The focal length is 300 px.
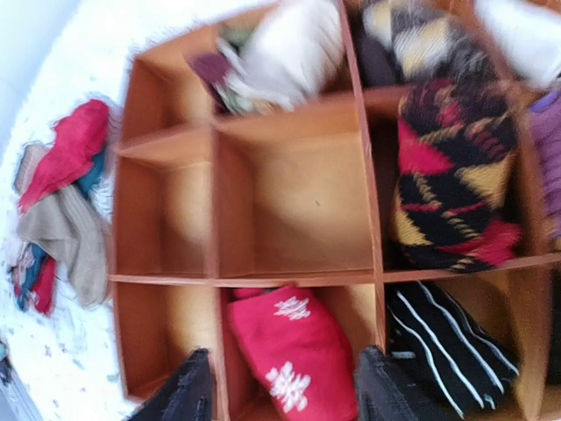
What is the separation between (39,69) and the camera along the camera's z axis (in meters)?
0.409

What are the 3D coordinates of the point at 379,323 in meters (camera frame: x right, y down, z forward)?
(0.044, 0.051, 0.122)

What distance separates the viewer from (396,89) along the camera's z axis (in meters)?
0.133

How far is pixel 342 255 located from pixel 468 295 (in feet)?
0.267

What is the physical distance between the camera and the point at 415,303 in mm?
131

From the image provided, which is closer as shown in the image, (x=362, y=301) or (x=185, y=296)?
(x=362, y=301)

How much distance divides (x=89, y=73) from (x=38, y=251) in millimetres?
230

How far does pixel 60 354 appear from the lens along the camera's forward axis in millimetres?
258

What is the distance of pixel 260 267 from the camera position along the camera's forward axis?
0.622ft

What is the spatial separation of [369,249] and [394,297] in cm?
3.9

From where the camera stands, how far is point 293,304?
0.139m

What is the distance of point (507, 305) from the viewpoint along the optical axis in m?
0.136

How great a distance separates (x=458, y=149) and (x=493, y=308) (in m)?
0.105

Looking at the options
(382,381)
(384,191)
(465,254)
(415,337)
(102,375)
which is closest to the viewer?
(382,381)

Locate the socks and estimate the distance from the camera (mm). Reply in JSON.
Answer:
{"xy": [294, 355], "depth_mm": 136}

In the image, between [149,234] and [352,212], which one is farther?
[149,234]

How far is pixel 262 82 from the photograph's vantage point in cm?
14.7

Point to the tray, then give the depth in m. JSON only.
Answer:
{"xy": [298, 193], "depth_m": 0.188}

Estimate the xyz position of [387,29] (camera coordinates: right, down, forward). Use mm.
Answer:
(59, -101, 140)
